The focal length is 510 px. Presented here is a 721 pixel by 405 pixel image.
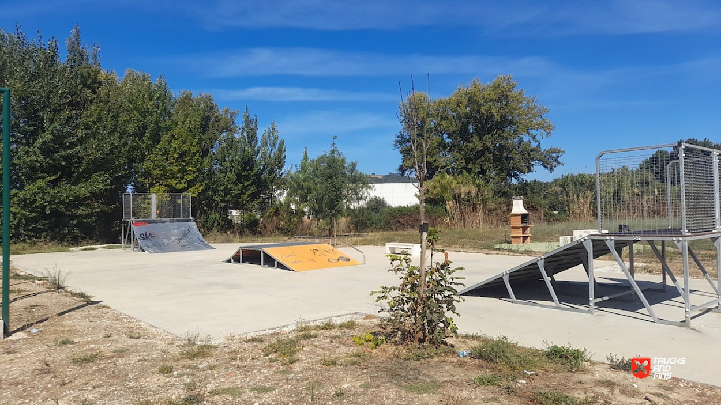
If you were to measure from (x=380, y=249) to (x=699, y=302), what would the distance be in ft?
42.0

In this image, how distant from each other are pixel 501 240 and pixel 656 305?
1277 cm

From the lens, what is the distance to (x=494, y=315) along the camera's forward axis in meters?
7.09

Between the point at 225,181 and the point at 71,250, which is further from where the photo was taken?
the point at 225,181

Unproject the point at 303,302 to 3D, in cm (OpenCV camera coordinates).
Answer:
(-94, 164, 834)

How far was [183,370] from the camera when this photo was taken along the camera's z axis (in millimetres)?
4652

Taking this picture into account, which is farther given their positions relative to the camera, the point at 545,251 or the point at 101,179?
the point at 101,179

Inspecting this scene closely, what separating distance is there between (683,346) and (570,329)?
1190 mm

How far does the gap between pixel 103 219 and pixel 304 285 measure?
730 inches

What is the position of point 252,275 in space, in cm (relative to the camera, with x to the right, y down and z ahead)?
(-256, 173, 1203)

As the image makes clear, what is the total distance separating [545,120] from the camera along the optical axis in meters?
35.9

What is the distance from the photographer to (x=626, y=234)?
264 inches

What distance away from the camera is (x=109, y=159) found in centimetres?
2369

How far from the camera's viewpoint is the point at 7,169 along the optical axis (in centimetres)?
588

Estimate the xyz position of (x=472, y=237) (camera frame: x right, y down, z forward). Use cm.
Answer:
(477, 147, 2164)

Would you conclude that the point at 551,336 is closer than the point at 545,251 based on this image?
Yes

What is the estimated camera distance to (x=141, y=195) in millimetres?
21750

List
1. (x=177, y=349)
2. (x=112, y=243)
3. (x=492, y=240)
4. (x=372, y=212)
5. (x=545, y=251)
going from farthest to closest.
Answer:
(x=372, y=212), (x=112, y=243), (x=492, y=240), (x=545, y=251), (x=177, y=349)

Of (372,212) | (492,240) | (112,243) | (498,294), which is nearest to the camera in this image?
(498,294)

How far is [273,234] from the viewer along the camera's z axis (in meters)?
28.1

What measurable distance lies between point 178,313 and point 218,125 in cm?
3668

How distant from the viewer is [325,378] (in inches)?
171

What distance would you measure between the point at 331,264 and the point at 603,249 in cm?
754
